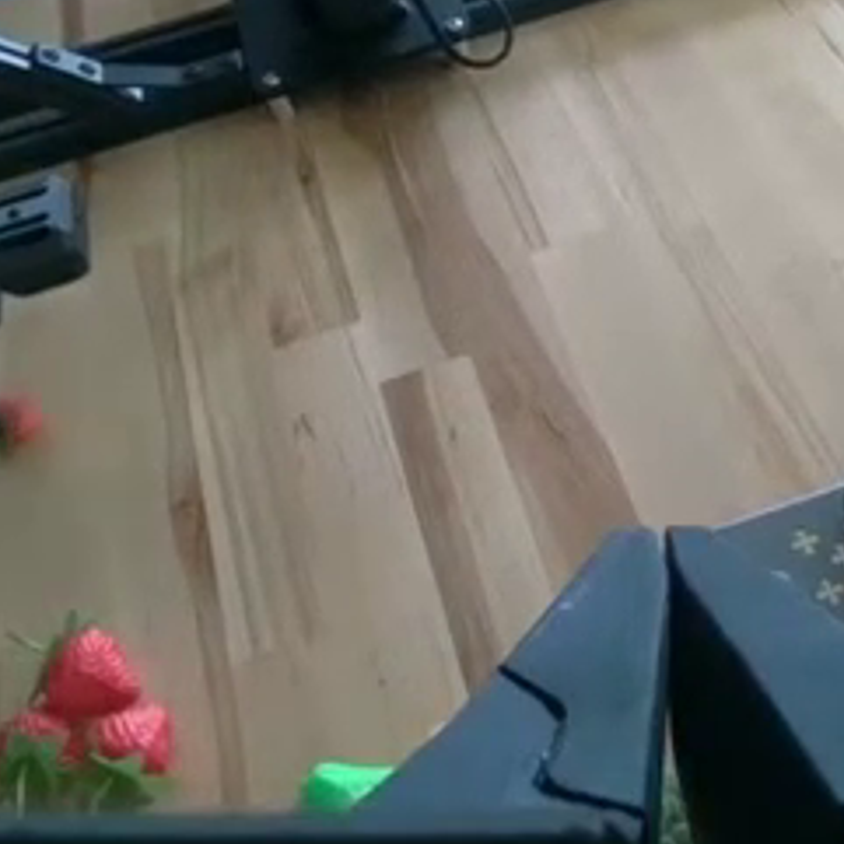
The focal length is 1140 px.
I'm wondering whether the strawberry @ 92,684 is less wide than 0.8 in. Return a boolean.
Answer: False
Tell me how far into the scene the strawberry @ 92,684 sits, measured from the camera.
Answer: Approx. 42.6 cm
